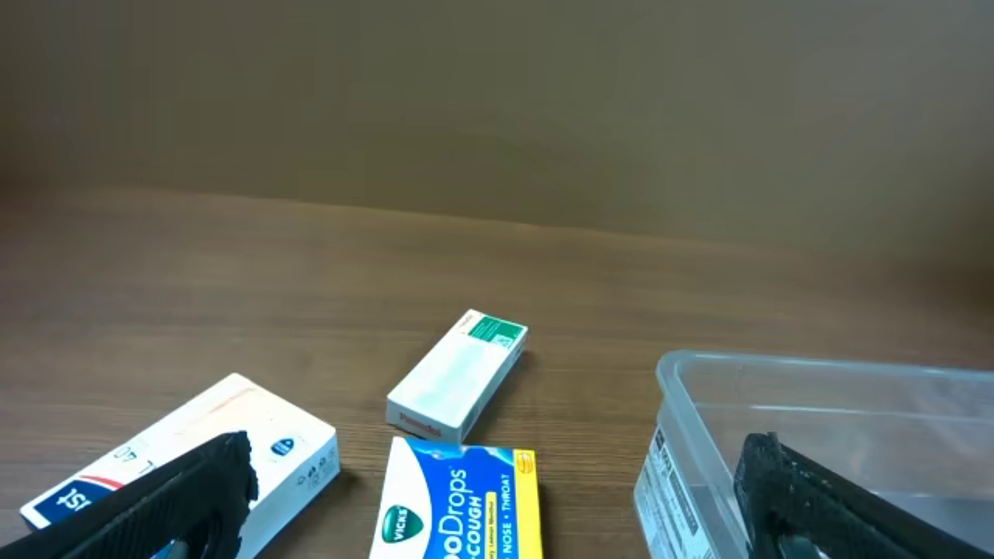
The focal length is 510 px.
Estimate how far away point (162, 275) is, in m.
0.427
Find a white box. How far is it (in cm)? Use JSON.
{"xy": [440, 396], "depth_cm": 30.9}
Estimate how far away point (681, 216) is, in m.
0.634
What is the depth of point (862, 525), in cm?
6.3
